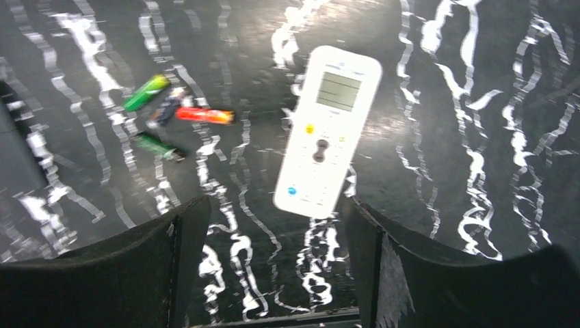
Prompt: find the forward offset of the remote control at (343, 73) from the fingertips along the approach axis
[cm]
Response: 9.9 centimetres

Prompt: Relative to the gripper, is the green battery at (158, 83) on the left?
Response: yep

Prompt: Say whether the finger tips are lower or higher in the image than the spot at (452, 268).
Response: higher

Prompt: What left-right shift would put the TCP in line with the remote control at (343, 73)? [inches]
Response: right: 1.8 inches

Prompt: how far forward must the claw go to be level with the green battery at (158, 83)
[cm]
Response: 11.8 centimetres

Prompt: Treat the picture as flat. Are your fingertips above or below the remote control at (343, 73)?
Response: below

